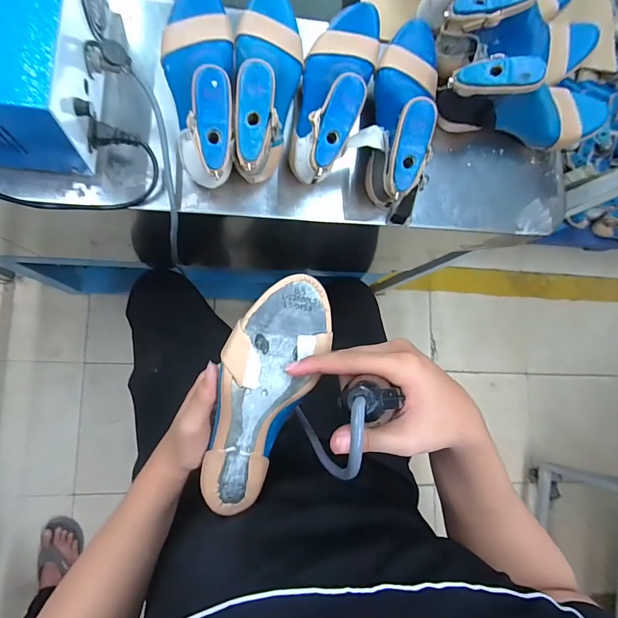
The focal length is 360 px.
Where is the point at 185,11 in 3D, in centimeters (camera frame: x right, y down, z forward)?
(-15.6, -36.9, 44.3)

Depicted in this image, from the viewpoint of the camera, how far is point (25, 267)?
2.814 ft

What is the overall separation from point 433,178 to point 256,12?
319mm

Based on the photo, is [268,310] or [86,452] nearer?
[268,310]

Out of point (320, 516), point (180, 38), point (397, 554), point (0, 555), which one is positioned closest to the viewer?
point (397, 554)

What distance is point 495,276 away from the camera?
1551 millimetres

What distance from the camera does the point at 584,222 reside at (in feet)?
4.670

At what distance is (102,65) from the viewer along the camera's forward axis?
0.388m

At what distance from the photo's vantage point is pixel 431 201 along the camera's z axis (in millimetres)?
540

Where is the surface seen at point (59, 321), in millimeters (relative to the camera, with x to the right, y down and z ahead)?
(-807, 41, 1073)

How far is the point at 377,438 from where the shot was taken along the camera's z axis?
0.902ft

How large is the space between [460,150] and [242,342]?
47.1 centimetres

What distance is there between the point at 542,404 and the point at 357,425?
1.584 meters

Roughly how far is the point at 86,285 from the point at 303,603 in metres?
1.082

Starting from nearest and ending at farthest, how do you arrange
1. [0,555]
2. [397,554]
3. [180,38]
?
[397,554] < [180,38] < [0,555]

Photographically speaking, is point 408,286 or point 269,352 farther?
point 408,286

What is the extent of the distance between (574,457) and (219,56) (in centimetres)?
185.3

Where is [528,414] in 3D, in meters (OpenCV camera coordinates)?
(0.851, 0.418, 1.484)

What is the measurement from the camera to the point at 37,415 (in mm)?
1028

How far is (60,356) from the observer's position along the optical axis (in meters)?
1.062

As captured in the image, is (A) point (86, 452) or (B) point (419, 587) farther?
(A) point (86, 452)

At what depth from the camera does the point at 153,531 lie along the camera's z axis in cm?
33.3

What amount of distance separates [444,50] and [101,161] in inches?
19.31
